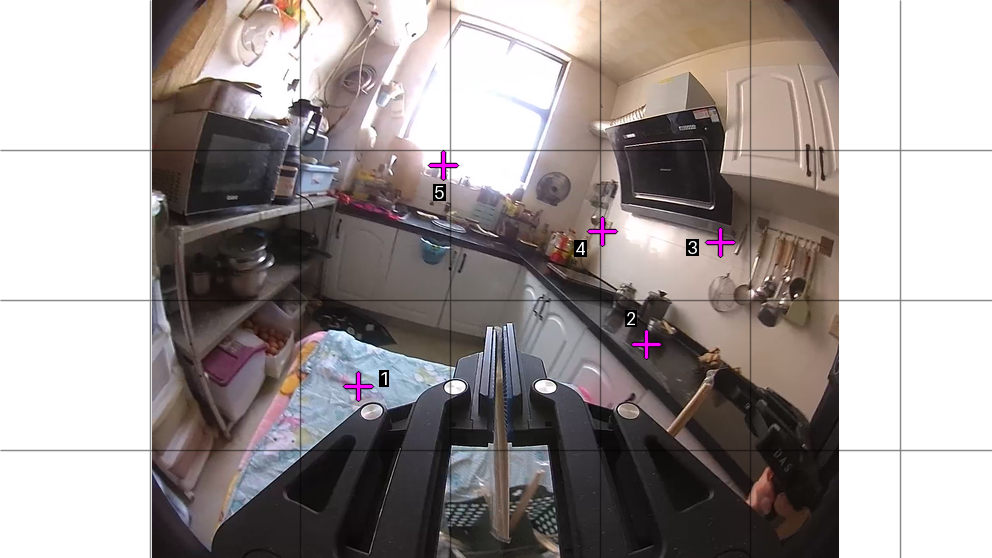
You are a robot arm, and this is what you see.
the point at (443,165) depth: 2.02 m.
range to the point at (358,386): 0.47 m.
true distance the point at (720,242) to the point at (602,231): 1.03 m.
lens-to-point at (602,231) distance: 1.89 m.
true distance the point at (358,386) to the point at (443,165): 1.92 m.
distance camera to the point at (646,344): 0.83 m.
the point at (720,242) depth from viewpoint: 0.91 m.
